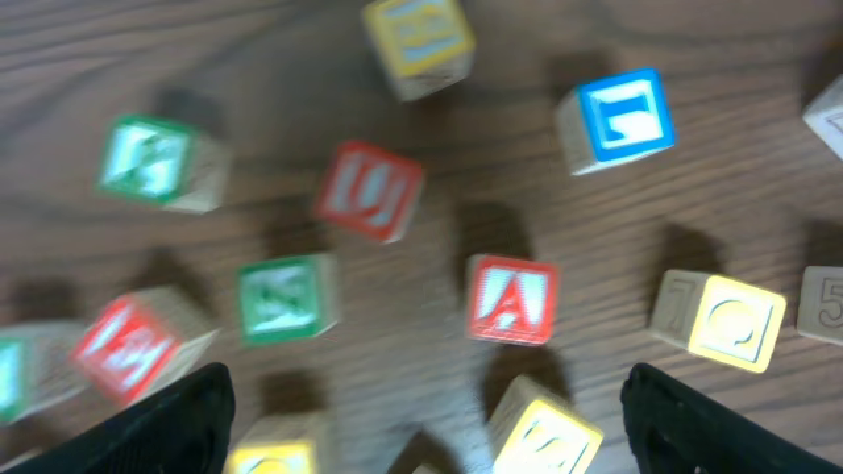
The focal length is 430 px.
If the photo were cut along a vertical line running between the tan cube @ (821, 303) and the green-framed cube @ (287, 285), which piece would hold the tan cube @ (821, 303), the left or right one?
Right
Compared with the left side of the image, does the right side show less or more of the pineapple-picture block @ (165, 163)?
Less
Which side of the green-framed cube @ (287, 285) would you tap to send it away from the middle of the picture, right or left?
Right
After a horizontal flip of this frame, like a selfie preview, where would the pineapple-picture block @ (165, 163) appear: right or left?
Right
